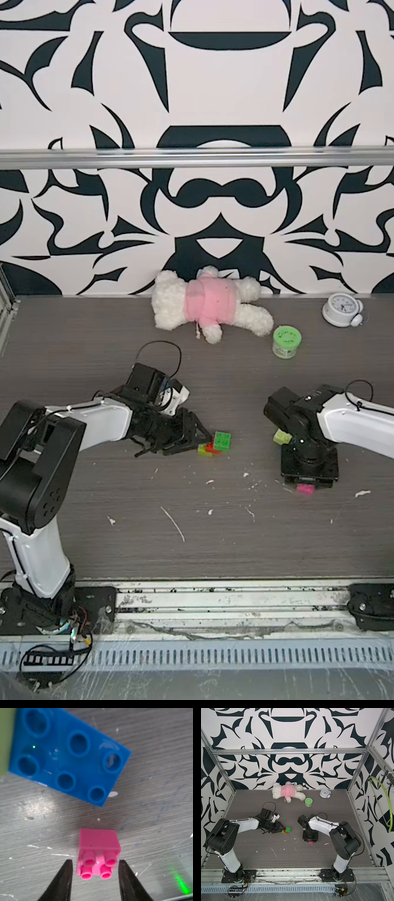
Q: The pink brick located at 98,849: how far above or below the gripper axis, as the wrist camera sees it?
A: 0.021 meters up
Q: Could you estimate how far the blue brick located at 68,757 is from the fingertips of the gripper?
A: 0.083 meters
